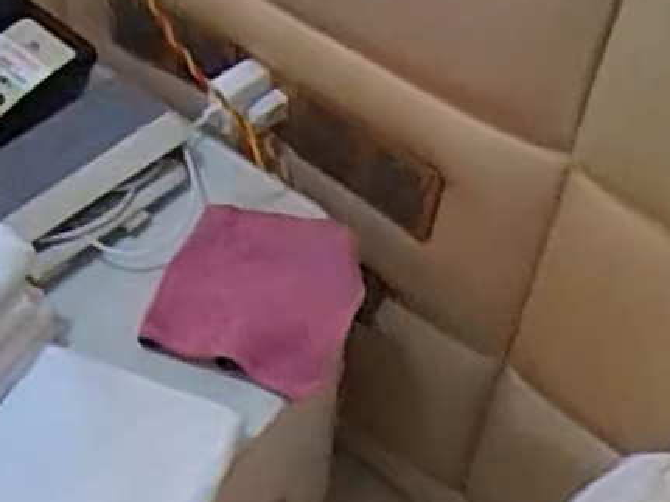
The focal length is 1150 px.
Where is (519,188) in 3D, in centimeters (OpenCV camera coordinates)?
(16.1, -5.4, 105.5)

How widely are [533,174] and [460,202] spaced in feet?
0.30

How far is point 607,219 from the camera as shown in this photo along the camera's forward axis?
40.74 inches

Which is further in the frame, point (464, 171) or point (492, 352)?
point (492, 352)

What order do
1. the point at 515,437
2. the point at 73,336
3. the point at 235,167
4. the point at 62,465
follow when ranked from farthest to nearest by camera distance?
the point at 515,437, the point at 235,167, the point at 73,336, the point at 62,465

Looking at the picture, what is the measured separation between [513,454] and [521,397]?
0.258 ft

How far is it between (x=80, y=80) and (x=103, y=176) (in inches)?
5.14

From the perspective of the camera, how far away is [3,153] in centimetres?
101.8

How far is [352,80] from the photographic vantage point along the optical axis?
1.07 m

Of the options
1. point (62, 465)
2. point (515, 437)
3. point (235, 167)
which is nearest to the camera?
point (62, 465)

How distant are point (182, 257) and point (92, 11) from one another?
0.33m

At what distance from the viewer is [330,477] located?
1.39 m

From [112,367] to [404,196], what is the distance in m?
0.35

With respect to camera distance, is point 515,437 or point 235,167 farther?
point 515,437

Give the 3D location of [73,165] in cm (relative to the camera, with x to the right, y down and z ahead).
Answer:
(-23.7, -7.8, 103.1)

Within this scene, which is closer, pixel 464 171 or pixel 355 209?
pixel 464 171

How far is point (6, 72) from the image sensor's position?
3.545 ft

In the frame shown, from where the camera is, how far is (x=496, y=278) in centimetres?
114.7

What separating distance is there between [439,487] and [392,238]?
0.32m

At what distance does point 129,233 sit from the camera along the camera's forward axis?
102.7cm

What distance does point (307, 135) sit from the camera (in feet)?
3.77

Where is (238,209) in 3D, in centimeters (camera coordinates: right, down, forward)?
(-8.9, -3.8, 105.9)

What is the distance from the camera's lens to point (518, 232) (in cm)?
109.5
